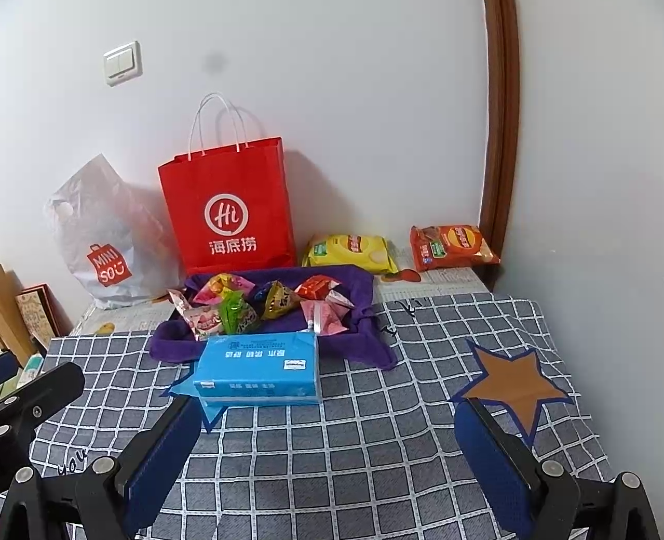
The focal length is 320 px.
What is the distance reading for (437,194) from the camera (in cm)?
70.1

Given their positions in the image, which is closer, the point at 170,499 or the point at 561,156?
the point at 170,499

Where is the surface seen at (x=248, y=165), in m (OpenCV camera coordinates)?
(-0.141, -0.183, 0.520)

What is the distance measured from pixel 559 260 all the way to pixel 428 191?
328 mm

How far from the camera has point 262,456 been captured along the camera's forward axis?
1.034 ft

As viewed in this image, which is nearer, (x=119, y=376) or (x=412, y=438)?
(x=412, y=438)

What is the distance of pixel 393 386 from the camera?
39.6 centimetres

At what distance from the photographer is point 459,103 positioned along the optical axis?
59.8cm

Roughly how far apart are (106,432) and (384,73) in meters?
0.795

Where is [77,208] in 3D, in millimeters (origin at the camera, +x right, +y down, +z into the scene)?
(-457, -130, 438)

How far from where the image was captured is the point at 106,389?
390 mm

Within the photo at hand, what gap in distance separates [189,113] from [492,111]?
64.6 cm

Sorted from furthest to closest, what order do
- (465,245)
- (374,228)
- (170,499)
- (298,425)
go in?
(374,228), (465,245), (298,425), (170,499)

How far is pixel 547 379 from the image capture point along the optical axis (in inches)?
14.51

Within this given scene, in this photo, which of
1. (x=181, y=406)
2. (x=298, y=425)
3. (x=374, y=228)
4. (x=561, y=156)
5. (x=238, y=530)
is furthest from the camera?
(x=374, y=228)

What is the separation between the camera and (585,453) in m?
0.260

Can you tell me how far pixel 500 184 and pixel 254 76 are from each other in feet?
1.897

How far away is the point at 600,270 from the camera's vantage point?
0.386m

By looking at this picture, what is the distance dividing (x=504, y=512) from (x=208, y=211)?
1.969ft

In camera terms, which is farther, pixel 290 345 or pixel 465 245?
pixel 465 245

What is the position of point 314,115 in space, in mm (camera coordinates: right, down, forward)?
(-34, -317, 599)

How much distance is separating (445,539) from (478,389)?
0.207 meters

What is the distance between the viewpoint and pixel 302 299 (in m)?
0.544
